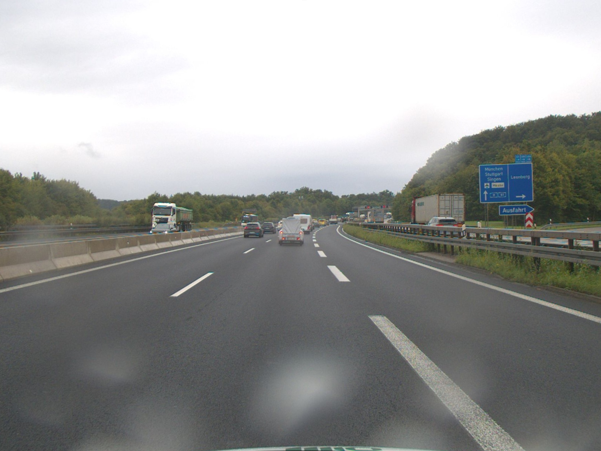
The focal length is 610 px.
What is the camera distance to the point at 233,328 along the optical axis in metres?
8.96

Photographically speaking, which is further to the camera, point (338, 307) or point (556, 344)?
point (338, 307)

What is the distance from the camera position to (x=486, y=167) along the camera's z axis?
6845 centimetres

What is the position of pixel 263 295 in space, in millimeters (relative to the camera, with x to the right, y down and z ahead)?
(-780, 1422, 12875)

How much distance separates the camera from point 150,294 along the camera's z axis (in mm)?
13332

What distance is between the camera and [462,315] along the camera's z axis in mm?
10352

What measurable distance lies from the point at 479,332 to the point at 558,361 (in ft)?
5.75

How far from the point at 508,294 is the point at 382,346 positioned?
6854mm

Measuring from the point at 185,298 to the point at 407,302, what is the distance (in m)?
4.42

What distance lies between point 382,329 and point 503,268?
10.8 m

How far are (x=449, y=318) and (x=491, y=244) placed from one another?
11641mm

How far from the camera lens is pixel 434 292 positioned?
541 inches

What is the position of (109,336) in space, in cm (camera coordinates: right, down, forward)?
(-258, 143, 820)

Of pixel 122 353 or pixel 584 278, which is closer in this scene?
pixel 122 353

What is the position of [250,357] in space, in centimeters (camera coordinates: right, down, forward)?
(-58, 145, 701)

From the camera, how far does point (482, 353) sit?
732 cm

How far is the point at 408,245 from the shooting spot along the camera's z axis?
34813mm

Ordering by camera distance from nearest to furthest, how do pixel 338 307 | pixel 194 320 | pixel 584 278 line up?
1. pixel 194 320
2. pixel 338 307
3. pixel 584 278

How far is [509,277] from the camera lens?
59.1 ft

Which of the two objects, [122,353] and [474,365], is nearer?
[474,365]

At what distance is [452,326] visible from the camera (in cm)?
927

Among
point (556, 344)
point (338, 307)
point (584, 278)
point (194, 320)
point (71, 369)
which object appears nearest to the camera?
point (71, 369)

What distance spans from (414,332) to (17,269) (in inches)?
474
